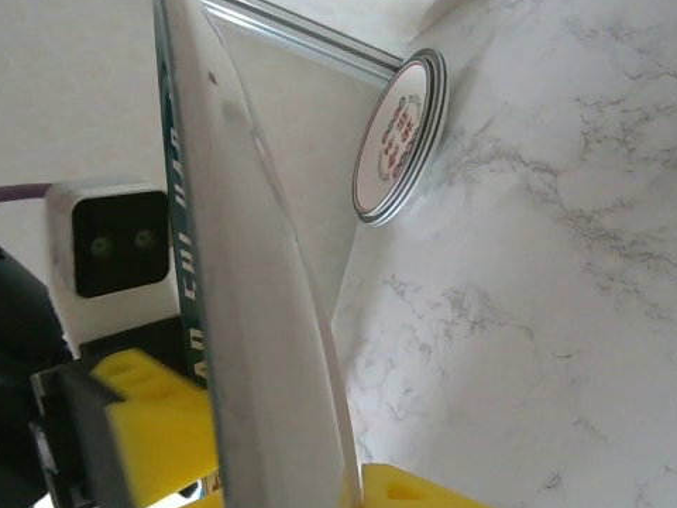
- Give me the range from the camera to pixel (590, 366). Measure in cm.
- The camera is 30.4 centimeters from pixel (590, 366).
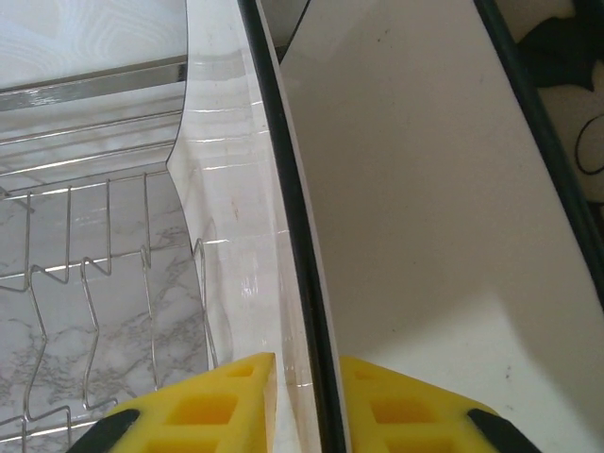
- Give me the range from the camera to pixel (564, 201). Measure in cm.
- The camera is 7.5 centimeters from pixel (564, 201).
